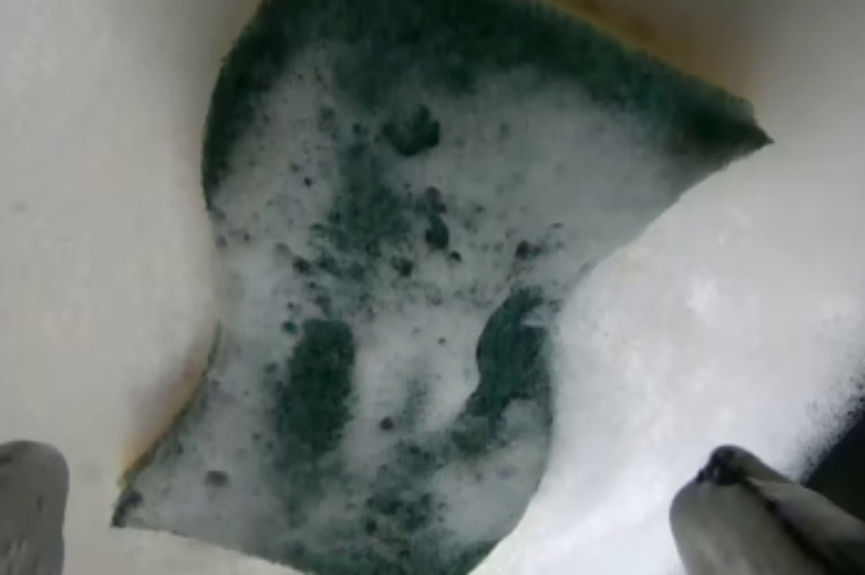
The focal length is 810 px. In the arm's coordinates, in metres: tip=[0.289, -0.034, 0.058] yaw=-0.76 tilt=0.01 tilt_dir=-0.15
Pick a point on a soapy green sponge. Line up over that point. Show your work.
Soapy green sponge: pixel (417, 254)
Where the gripper would land: (362, 305)
Gap right in the image ≈ 0.009 m
Gap up in the image ≈ 0.011 m
Image right, in the arm's axes = (cos(yaw), sin(yaw)) = (cos(-0.76), sin(-0.76)) = (0.725, -0.689)
Image up, in the arm's axes = (-sin(yaw), cos(yaw)) = (0.689, 0.725)
Move = gap right · image right + gap up · image up = 0.009 · (0.725, -0.689) + 0.011 · (0.689, 0.725) = (0.014, 0.002) m
Goal = tip + move = (0.289, -0.034) + (0.014, 0.002) = (0.303, -0.032) m
Distance to move = √(0.014² + 0.002²) = 0.014 m
Lined up already (within 0.02 m)? 0.014 < 0.02, so yes
